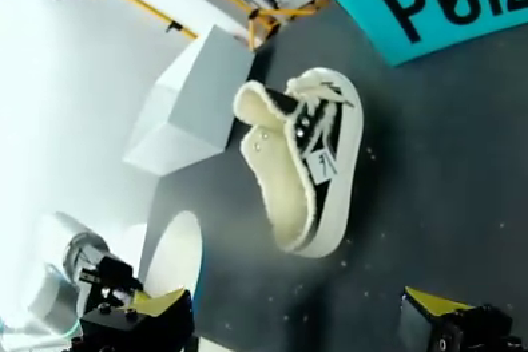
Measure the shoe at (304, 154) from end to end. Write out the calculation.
True size ≈ 21.4 cm
Endpoints: (292, 79), (322, 256)
Size in pixels = √((322 - 292)² + (256 - 79)²) = 180 px
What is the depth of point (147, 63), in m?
1.576
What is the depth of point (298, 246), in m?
0.294
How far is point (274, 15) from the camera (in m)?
2.127
